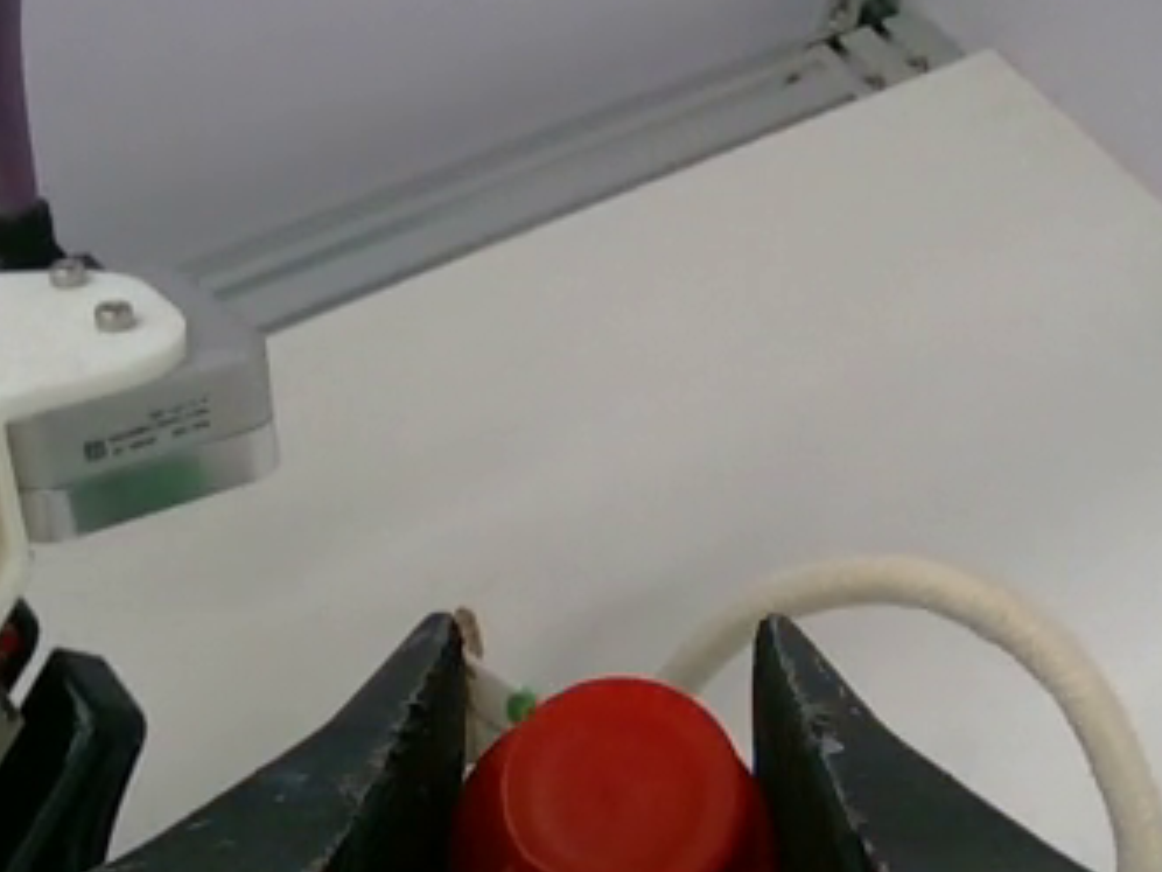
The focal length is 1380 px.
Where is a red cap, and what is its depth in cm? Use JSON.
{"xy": [614, 835], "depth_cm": 10.8}
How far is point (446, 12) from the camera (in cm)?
64.9
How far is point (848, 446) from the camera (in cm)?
56.5
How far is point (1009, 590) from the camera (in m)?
0.529
